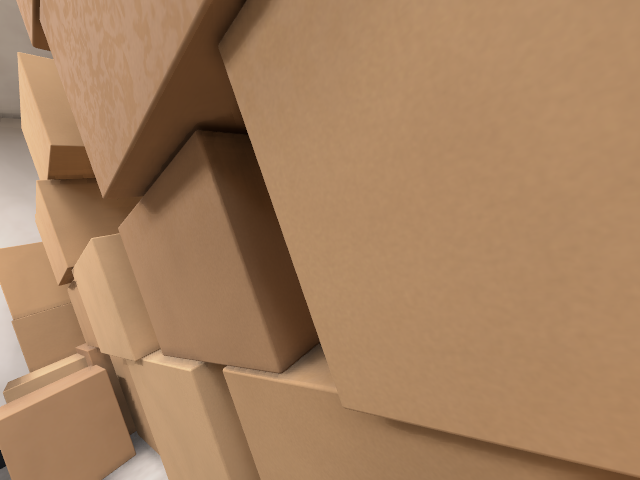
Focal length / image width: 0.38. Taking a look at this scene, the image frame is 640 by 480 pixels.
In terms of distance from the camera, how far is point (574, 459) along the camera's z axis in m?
0.17

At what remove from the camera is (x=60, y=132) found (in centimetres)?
109.1

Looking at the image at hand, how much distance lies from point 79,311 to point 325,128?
2259 mm

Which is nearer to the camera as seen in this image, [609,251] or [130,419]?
[609,251]

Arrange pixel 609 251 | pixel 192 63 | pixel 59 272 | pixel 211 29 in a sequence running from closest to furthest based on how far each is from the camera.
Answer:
pixel 609 251 → pixel 211 29 → pixel 192 63 → pixel 59 272

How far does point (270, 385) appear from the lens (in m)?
0.45

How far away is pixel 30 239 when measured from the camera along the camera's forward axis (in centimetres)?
261.6

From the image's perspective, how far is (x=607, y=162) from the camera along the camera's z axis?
0.447 feet

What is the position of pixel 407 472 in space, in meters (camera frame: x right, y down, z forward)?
(0.102, 0.271, 0.307)

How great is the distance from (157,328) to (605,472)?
3.139ft

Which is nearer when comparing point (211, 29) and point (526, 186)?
point (526, 186)

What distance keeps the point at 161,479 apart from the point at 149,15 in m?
1.68

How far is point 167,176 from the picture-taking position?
542 millimetres

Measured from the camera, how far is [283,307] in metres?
0.48

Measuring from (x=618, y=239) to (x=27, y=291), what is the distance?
3.09 meters

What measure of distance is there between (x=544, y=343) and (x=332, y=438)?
1.081 feet

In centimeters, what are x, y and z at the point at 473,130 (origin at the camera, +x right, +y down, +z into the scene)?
(9.9, -7.0, 16.9)

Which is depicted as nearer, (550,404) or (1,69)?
(550,404)

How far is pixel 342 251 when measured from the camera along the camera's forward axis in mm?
256

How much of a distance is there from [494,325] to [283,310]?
13.97 inches

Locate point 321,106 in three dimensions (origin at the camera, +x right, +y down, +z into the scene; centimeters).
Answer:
(0.1, -11.9, 23.4)

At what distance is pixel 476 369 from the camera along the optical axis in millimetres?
201

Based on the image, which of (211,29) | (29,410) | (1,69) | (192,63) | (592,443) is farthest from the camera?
(1,69)
